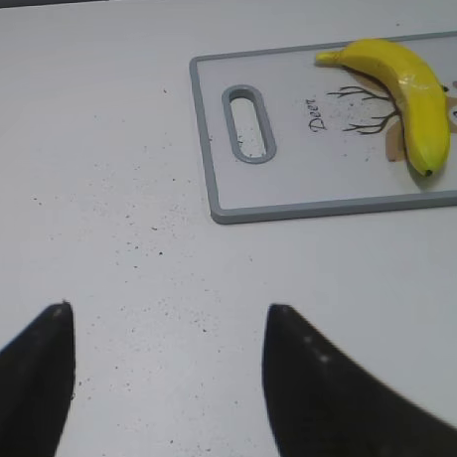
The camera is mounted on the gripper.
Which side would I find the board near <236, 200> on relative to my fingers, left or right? Right
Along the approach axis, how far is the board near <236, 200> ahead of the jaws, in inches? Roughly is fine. About 12 inches
